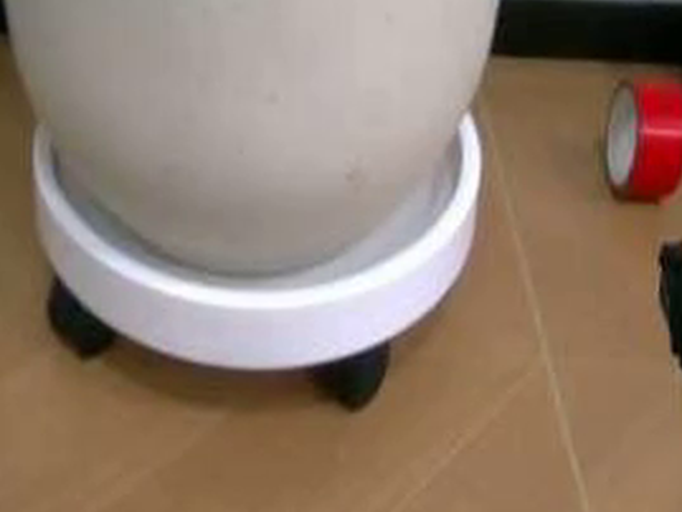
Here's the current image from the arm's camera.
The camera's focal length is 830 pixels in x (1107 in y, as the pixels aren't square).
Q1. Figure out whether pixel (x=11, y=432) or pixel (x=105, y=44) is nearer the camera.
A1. pixel (x=105, y=44)

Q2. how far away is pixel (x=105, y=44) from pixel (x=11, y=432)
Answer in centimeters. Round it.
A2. 27

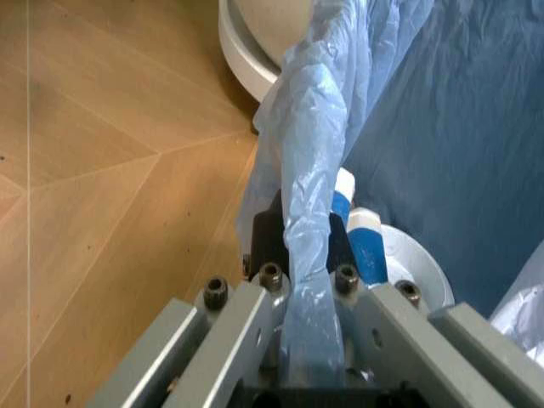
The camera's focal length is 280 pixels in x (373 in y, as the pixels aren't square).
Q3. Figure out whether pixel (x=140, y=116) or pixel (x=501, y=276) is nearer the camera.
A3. pixel (x=501, y=276)

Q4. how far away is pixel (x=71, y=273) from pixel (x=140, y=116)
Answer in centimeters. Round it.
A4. 24

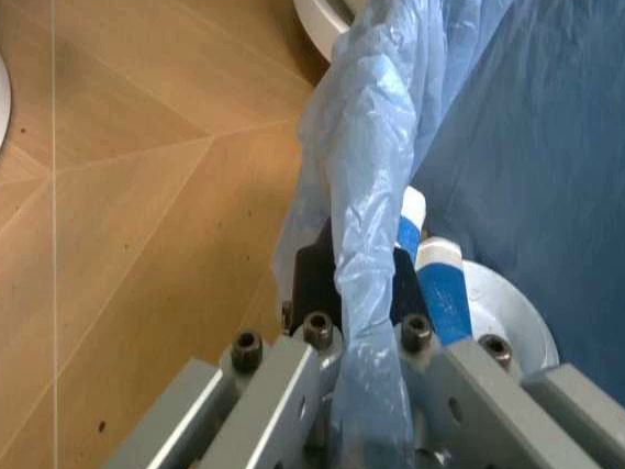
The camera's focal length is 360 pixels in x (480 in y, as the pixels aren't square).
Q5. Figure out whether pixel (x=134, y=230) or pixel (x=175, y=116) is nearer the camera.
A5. pixel (x=134, y=230)

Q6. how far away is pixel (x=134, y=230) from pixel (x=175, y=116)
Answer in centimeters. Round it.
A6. 14

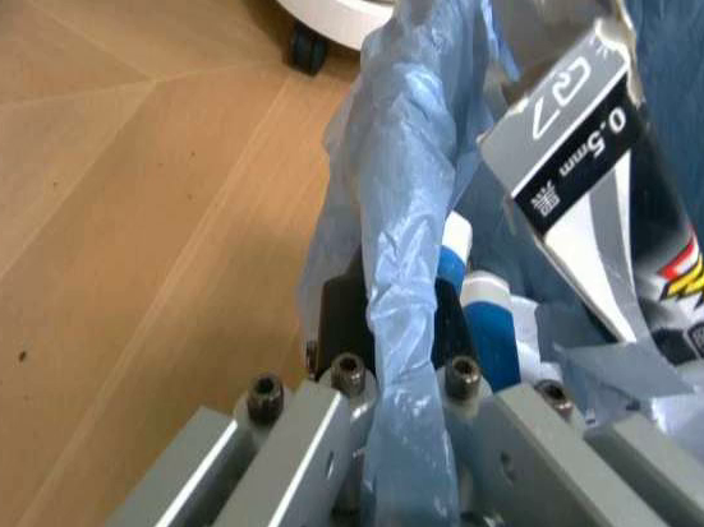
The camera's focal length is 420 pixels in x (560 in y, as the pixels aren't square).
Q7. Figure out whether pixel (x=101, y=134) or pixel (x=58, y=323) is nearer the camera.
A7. pixel (x=58, y=323)

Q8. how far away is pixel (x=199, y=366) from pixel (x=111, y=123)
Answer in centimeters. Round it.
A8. 27

